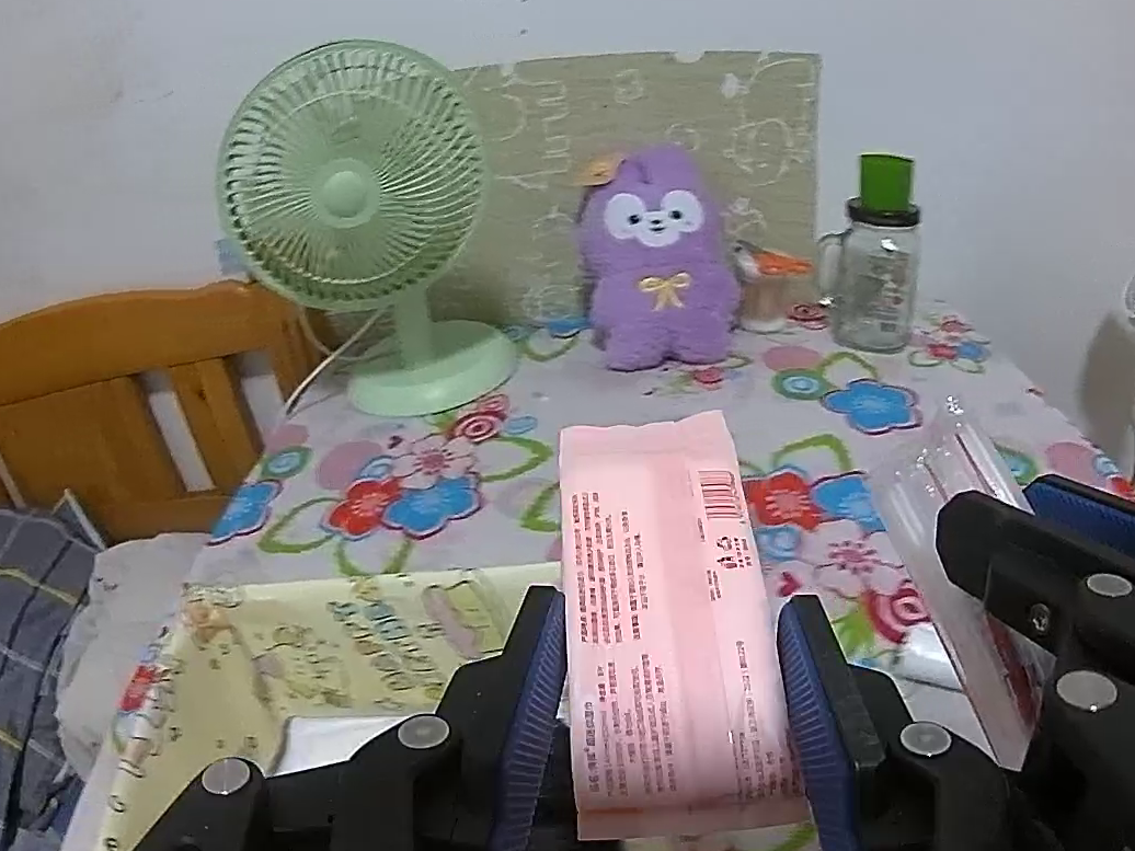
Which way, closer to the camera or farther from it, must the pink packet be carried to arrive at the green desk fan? farther
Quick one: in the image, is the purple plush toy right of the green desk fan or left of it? right
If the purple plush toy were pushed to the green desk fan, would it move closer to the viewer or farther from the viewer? closer
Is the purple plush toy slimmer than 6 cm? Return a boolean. false
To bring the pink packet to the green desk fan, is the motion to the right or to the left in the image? left
